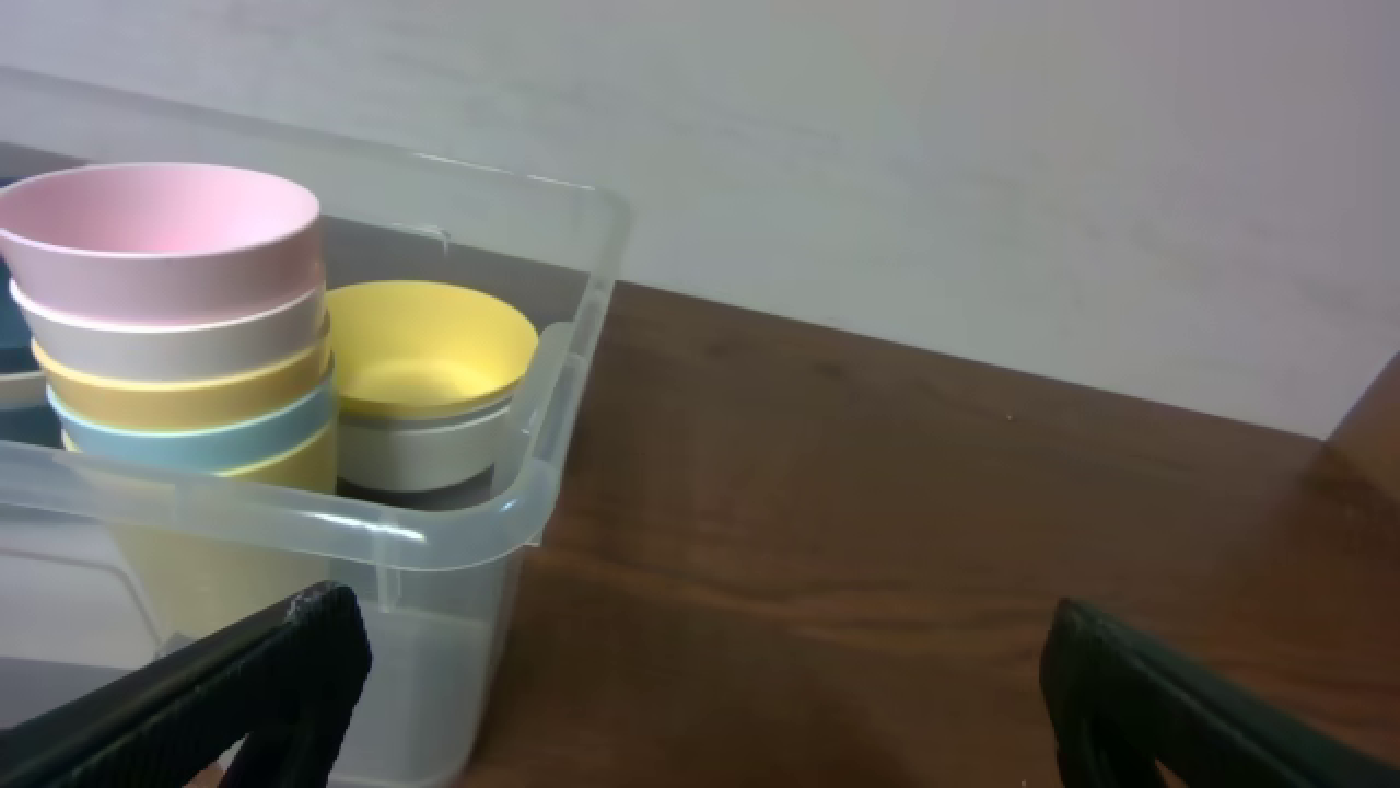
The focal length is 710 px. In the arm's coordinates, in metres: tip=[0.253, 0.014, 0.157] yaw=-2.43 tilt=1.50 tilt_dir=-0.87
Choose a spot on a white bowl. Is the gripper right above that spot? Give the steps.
White bowl: pixel (401, 456)
Going straight down, the gripper lands: below the picture
Gap right in the picture ≈ -0.112 m
Gap up in the picture ≈ 0.187 m
Picture right, in the arm's axes = (cos(yaw), sin(yaw)) = (cos(-2.43), sin(-2.43)) = (-0.757, -0.653)
Picture up, in the arm's axes = (-sin(yaw), cos(yaw)) = (0.653, -0.757)
Move = gap right × picture right + gap up × picture up = -0.112 × (-0.757, -0.653) + 0.187 × (0.653, -0.757) = (0.207, -0.068) m
Goal = tip + move = (0.253, 0.014) + (0.207, -0.068) = (0.460, -0.054) m
Distance to move = √(0.207² + (-0.068)²) = 0.218 m
Lined up (within 0.02 m)? 0.218 ≥ 0.02, so no
